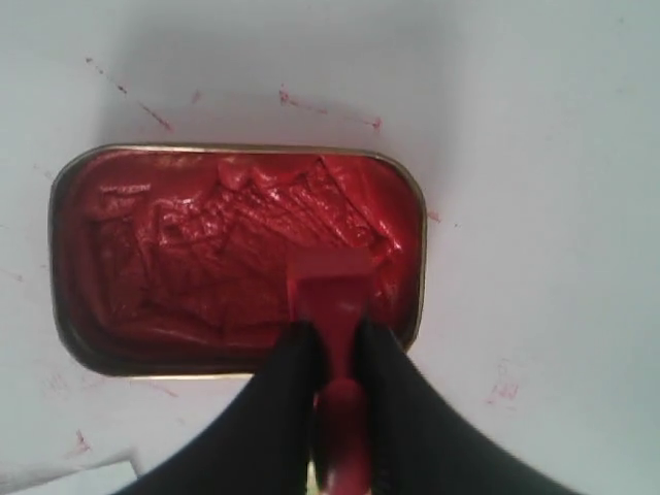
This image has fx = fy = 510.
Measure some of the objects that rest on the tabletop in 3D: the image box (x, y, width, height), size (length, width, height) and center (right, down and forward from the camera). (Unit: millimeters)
1. rectangular metal tray: [48, 143, 379, 235], [142, 88, 21], [-33, 5, 198] mm

